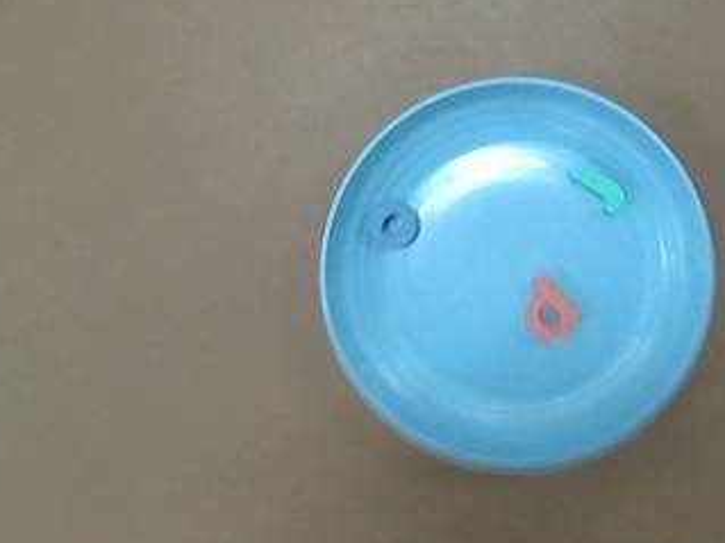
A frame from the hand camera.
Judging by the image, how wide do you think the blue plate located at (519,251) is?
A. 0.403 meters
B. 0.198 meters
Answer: B
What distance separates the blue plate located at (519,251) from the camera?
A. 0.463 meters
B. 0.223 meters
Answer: A
